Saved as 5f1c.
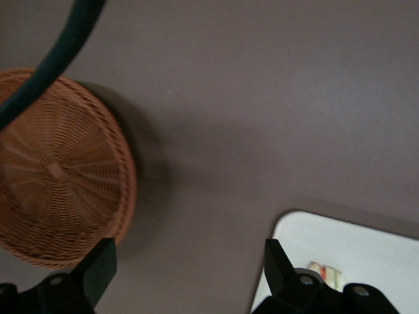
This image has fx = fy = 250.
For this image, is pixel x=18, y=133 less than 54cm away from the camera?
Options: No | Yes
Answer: Yes
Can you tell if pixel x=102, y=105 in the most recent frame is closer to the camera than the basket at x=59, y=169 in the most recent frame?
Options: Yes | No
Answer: Yes
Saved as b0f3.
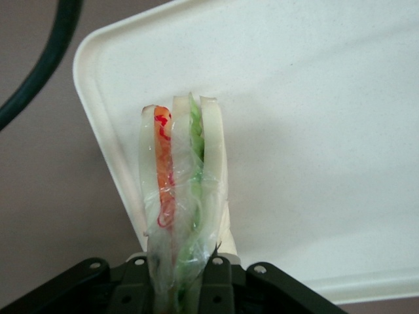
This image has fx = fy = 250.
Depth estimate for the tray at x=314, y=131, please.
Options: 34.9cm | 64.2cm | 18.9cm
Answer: 18.9cm
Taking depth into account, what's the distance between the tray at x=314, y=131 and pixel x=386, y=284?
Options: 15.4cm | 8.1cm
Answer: 15.4cm
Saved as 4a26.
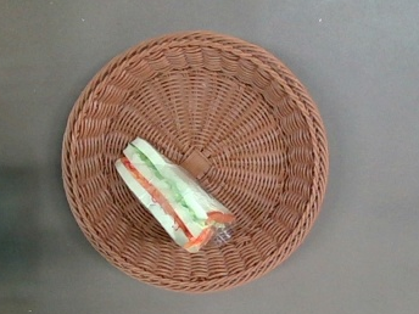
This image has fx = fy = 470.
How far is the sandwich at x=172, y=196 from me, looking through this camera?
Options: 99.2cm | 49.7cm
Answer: 49.7cm
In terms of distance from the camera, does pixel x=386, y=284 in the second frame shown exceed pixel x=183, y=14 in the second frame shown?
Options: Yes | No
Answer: Yes
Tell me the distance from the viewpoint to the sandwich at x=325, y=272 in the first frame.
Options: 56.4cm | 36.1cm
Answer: 36.1cm
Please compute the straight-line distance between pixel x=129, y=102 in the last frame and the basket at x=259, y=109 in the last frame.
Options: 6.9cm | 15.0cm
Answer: 15.0cm
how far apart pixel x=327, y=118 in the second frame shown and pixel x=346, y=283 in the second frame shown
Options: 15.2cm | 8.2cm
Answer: 15.2cm
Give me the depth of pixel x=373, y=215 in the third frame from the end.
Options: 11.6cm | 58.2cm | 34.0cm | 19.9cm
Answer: 34.0cm
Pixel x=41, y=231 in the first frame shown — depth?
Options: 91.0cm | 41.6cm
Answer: 41.6cm
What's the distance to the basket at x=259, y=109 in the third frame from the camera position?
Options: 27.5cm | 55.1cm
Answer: 55.1cm
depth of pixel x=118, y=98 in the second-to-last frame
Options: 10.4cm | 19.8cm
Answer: 19.8cm
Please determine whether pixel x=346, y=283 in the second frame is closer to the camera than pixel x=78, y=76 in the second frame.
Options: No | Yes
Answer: No
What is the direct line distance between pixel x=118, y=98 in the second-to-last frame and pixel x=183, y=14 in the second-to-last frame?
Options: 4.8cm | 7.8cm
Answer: 7.8cm
